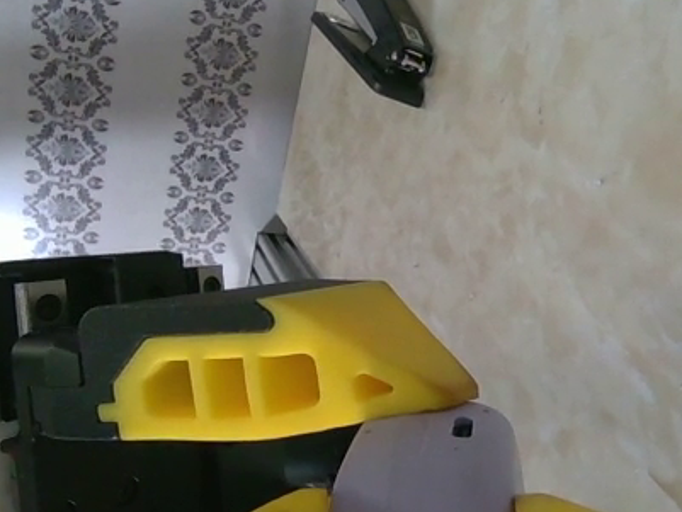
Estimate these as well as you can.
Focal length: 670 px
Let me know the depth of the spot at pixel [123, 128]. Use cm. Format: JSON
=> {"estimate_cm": 68.4}
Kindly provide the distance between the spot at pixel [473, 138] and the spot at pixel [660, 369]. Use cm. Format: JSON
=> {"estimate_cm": 17.8}
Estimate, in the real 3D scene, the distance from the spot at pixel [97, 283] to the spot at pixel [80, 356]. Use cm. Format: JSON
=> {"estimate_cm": 3.0}
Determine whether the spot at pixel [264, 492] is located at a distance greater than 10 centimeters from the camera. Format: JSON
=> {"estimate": true}
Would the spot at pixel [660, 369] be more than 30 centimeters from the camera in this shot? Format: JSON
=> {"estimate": false}
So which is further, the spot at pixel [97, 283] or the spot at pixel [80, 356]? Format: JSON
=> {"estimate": "spot at pixel [97, 283]"}
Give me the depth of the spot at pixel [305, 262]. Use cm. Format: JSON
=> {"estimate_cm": 62.3}
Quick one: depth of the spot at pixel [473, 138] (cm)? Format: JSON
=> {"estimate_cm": 37.6}
